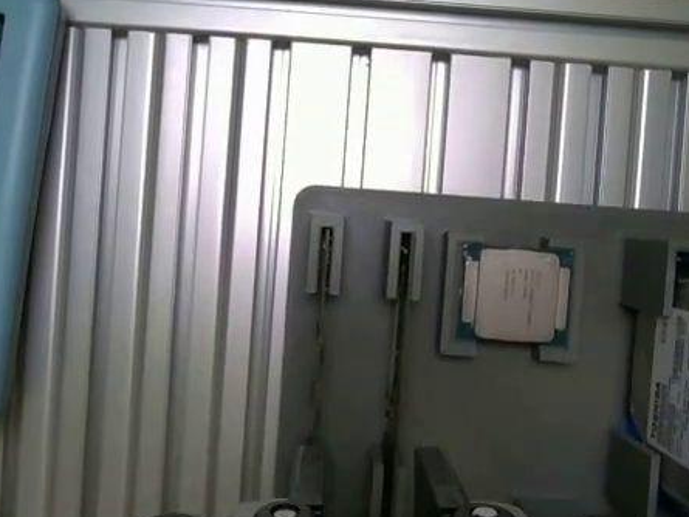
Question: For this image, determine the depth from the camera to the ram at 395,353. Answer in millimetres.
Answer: ~289 millimetres

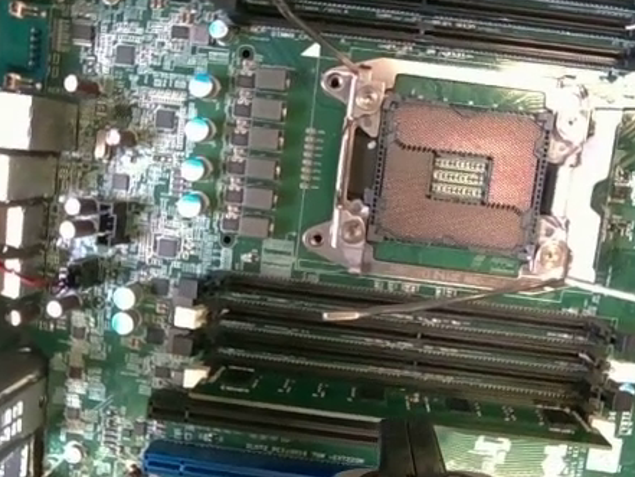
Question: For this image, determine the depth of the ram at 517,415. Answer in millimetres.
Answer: ~191 millimetres

